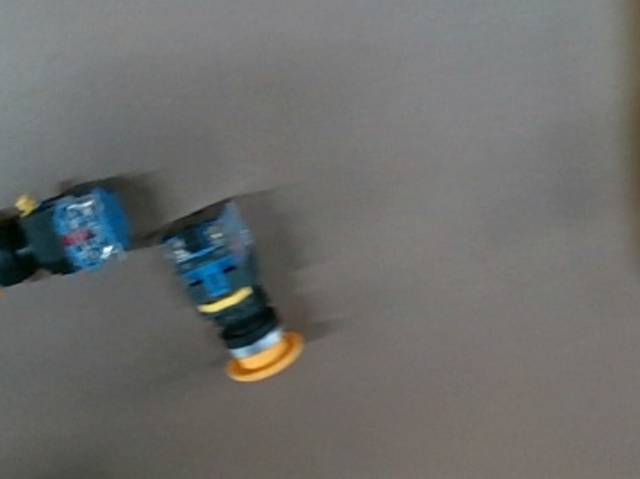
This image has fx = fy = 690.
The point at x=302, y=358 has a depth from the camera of 354 millimeters.
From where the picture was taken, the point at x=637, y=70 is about 304 millimeters away.
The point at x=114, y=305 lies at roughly 347 millimeters from the camera.
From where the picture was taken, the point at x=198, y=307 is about 312 millimeters away.
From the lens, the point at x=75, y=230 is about 305 millimeters away.
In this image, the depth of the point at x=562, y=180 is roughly 320 millimeters.
